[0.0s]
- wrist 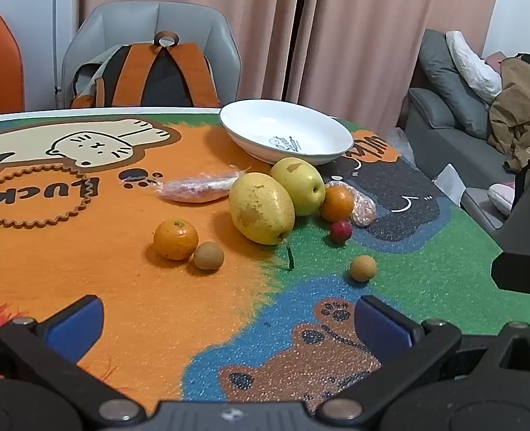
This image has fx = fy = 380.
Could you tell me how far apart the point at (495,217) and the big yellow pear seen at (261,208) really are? 44.6 in
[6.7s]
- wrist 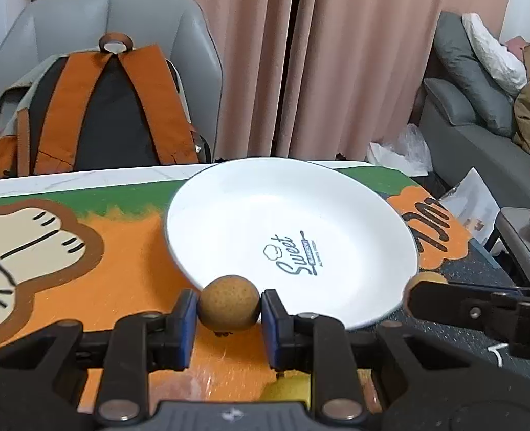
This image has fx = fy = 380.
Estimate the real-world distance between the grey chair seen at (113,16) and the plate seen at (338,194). 23.5 in
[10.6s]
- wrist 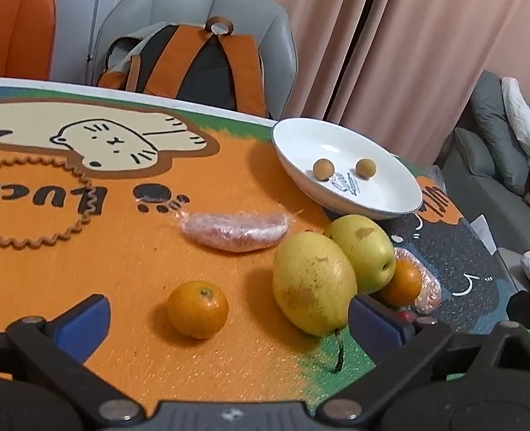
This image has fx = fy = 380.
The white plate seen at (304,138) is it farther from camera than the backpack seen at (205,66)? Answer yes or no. no
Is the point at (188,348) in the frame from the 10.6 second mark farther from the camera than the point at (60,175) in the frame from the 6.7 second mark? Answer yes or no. no
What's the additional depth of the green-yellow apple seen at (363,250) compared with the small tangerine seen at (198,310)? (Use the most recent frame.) 2.6 in
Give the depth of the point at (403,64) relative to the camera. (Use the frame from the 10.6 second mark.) 64.3 in
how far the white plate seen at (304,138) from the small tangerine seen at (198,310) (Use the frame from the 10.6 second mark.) 13.0 in
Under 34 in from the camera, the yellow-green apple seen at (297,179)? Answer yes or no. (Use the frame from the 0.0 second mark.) yes
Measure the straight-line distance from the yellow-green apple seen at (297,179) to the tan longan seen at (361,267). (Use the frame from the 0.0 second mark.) 4.4 in
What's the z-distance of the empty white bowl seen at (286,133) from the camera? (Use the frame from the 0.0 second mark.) 23.9 in
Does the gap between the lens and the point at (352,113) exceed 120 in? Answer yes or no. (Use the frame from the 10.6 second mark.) no
